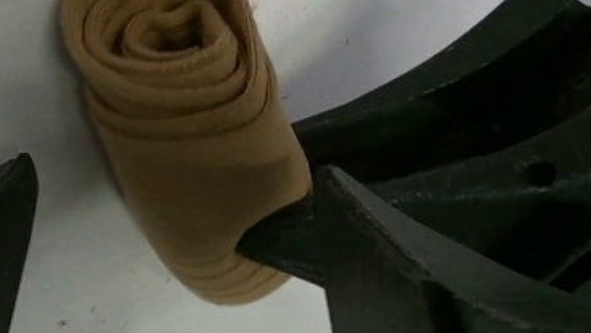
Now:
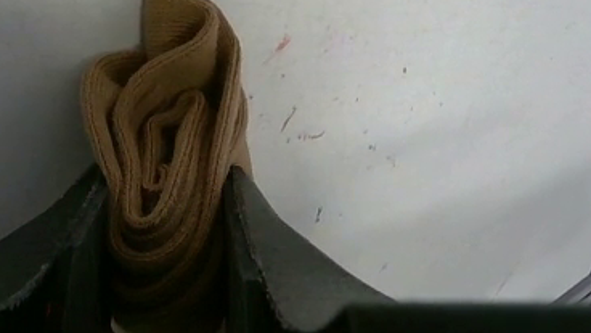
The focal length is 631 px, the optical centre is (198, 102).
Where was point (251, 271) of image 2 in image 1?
on the gripper
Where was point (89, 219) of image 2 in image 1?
on the gripper
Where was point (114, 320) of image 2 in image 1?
moved
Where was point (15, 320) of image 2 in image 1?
on the gripper
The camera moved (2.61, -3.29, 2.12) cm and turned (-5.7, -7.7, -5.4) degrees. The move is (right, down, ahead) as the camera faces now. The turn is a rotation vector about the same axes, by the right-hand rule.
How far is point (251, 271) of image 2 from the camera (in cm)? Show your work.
Same point in image 1: it moves with the camera, so can't triangulate
Depth by eye ~ 8.4 cm
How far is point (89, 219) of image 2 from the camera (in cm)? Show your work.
Same point in image 1: it moves with the camera, so can't triangulate
Depth by eye ~ 10.5 cm
